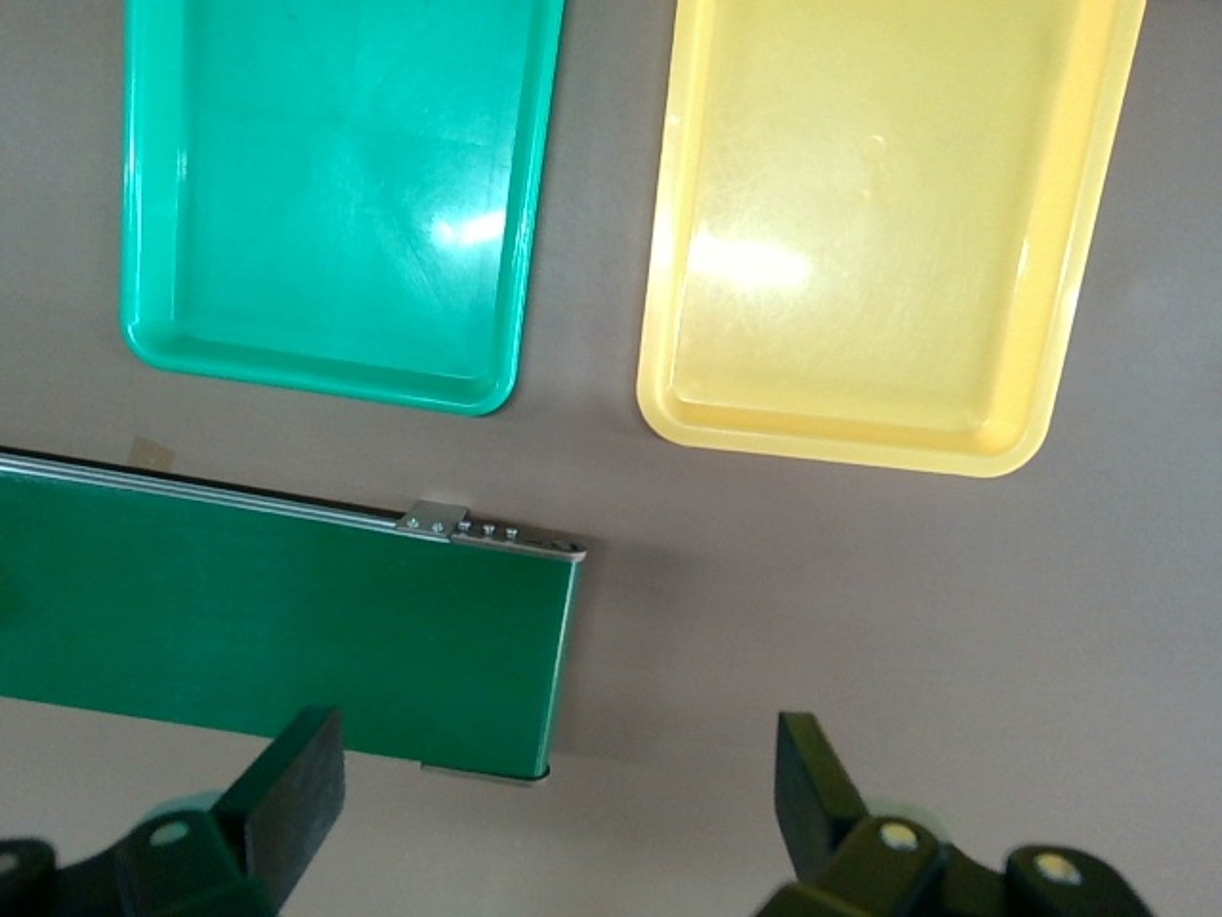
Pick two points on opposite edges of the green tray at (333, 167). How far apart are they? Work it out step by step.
Physical span ≈ 25.3 cm
Opposite edges: (125, 199), (535, 207)
Span in pixels = sqrt((535 - 125)^2 + (207 - 199)^2) = 410 px
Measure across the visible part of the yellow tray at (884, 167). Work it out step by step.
Physical span ≈ 26.3 cm
Opposite edges: (659, 195), (1088, 241)
Span in pixels = sqrt((1088 - 659)^2 + (241 - 195)^2) = 431 px
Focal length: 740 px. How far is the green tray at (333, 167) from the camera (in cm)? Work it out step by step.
Depth = focal length * physical span / span in pixels = 740 * 25.3 / 410 = 45.7 cm
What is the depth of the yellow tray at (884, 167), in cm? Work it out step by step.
Depth = focal length * physical span / span in pixels = 740 * 26.3 / 431 = 45.2 cm
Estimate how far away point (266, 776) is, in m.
0.121
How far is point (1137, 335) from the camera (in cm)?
48.3
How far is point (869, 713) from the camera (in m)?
0.539
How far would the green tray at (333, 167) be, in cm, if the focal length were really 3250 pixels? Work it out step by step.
Depth = focal length * physical span / span in pixels = 3250 * 25.3 / 410 = 200.5 cm
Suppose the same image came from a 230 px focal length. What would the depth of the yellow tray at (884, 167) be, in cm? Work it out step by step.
Depth = focal length * physical span / span in pixels = 230 * 26.3 / 431 = 14.0 cm
